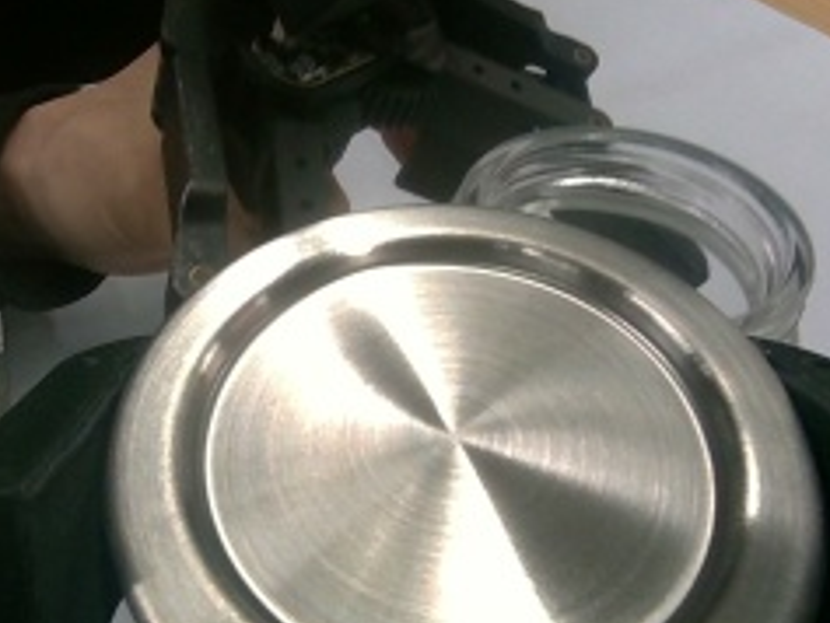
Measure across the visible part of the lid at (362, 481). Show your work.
Real size ≈ 6.5 cm
Endpoints: (113, 481), (810, 481)
Size in the image = 810 − 113 = 697 px
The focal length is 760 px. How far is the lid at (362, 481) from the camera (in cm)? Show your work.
Depth = focal length × real size / size in the image = 760 × 6.5 / 697 = 7.1 cm
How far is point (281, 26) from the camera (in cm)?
16.0
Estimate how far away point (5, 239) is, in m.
0.234
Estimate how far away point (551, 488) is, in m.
0.071
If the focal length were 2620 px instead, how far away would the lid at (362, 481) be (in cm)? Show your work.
Depth = focal length × real size / size in the image = 2620 × 6.5 / 697 = 24.4 cm
